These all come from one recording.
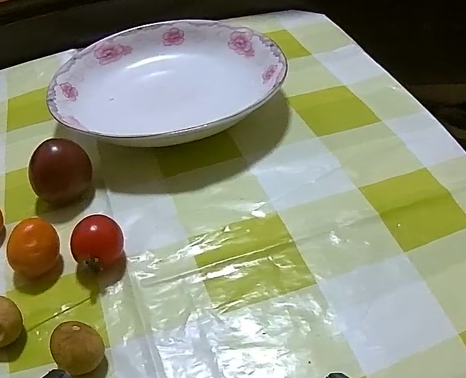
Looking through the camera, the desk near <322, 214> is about 27.7 centimetres away.
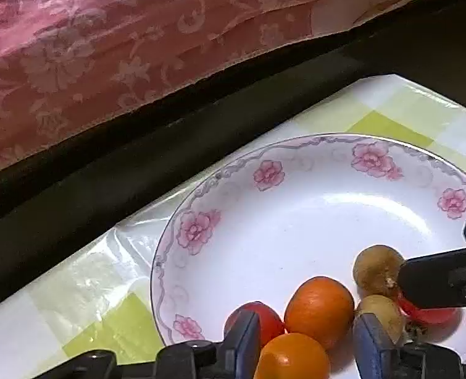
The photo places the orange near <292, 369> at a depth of 17.1 centimetres.
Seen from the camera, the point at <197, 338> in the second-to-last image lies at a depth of 21.9 centimetres.
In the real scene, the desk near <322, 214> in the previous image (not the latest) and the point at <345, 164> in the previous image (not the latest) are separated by 5.0 centimetres, point to point.
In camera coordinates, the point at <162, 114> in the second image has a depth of 30.7 centimetres.
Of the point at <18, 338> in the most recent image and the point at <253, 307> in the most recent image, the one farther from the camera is the point at <18, 338> in the most recent image.
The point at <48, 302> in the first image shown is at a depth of 23.6 centimetres.
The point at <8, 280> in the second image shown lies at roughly 27.8 centimetres from the camera.
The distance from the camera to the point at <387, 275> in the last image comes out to 21.2 centimetres.
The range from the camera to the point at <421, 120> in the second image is 33.0 centimetres.
